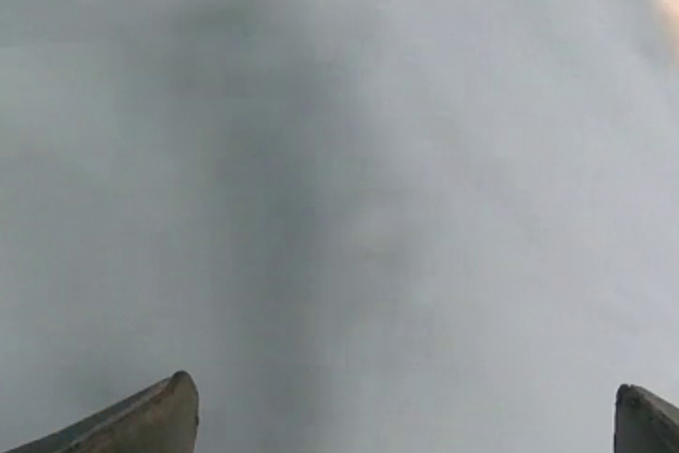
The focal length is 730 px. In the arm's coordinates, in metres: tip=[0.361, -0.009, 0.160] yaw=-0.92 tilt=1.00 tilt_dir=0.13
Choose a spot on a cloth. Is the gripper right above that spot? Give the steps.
Cloth: pixel (336, 140)
Where the gripper would land: (176, 338)
Error right in the picture ≈ 0.064 m
Error up in the picture ≈ 0.078 m
Picture right, in the arm's axes = (cos(yaw), sin(yaw)) = (cos(-0.92), sin(-0.92)) = (0.606, -0.796)
Picture up, in the arm's axes = (-sin(yaw), cos(yaw)) = (0.796, 0.606)
Move = error right × picture right + error up × picture up = 0.064 × (0.606, -0.796) + 0.078 × (0.796, 0.606) = (0.101, -0.004) m
Goal = tip + move = (0.361, -0.009) + (0.101, -0.004) = (0.462, -0.013) m
Length of the move = √(0.101² + (-0.004)²) = 0.101 m
Lined up (within 0.02 m)? 0.101 ≥ 0.02, so no
